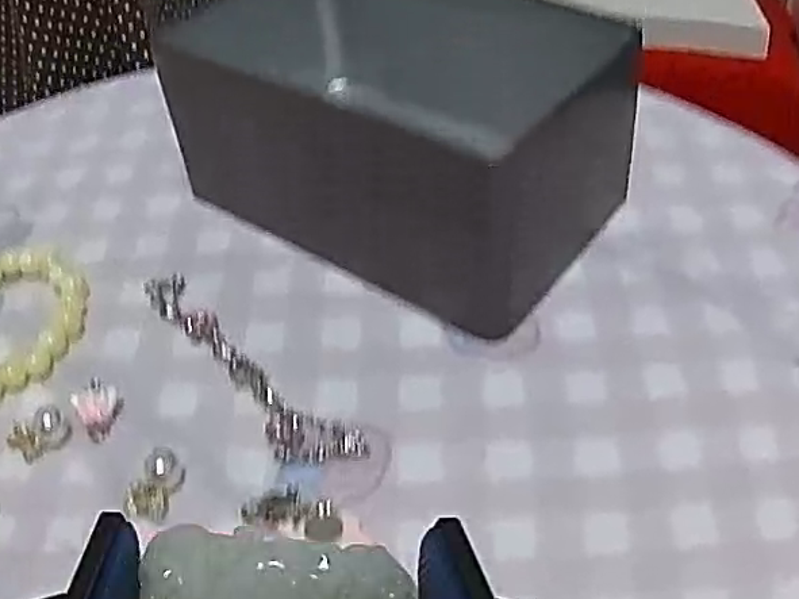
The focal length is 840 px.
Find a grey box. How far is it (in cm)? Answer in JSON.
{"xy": [438, 135], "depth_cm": 20.6}
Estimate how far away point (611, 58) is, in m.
0.224
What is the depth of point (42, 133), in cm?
37.8
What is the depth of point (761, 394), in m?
0.214
